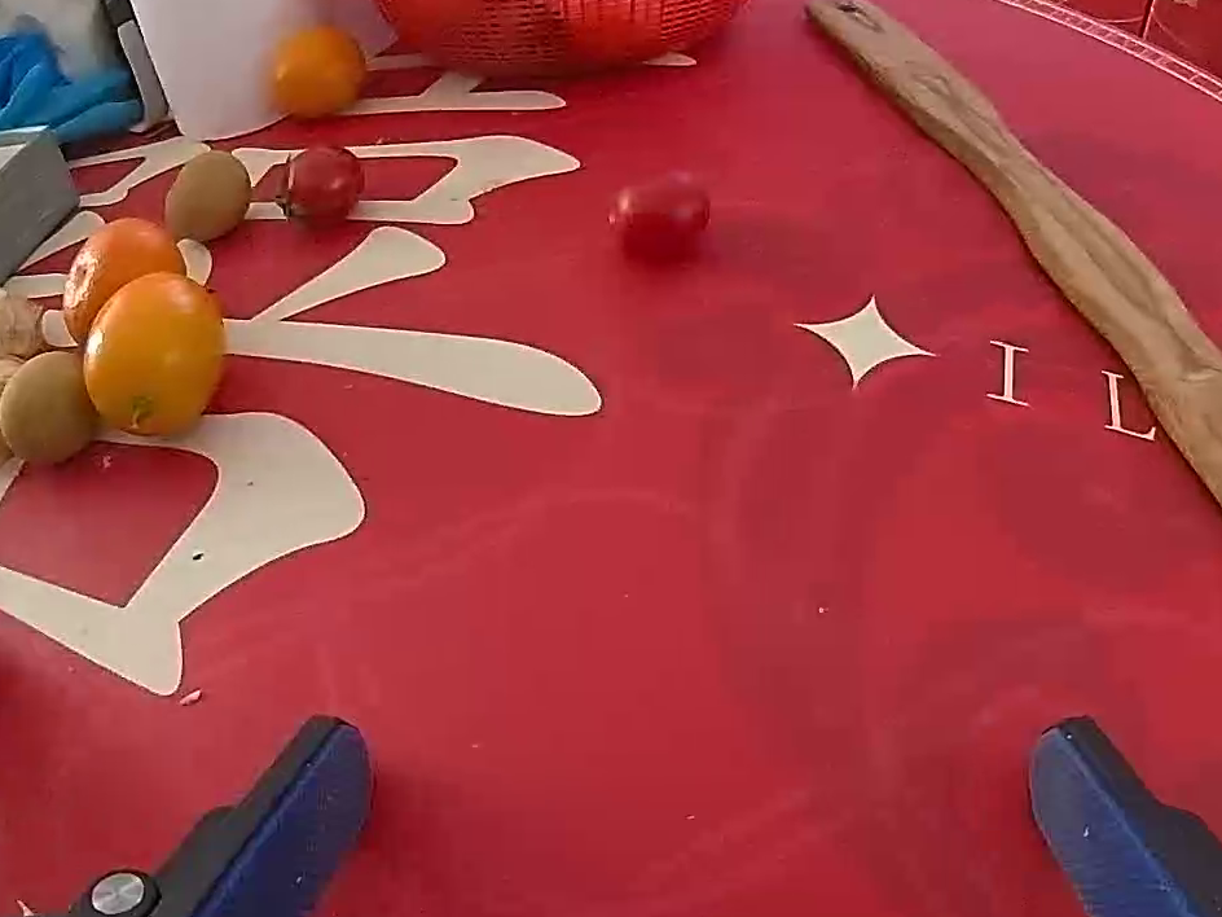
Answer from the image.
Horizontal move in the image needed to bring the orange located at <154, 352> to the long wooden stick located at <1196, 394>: right.
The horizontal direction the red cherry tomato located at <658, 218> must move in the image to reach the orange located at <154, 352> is left.
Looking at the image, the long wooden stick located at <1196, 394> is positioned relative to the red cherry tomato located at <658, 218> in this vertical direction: down.
